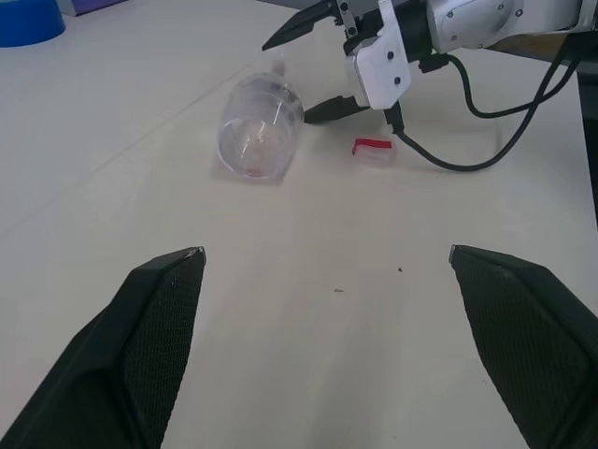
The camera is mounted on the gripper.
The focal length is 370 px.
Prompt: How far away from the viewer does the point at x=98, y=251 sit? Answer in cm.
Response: 24.6 cm

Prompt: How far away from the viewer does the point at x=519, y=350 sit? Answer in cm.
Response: 7.3 cm

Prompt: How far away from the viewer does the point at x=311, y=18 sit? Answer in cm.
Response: 30.3 cm

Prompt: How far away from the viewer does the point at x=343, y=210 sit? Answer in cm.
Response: 29.0 cm

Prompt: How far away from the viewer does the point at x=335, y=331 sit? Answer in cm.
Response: 21.6 cm

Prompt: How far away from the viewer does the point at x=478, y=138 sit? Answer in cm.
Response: 36.2 cm

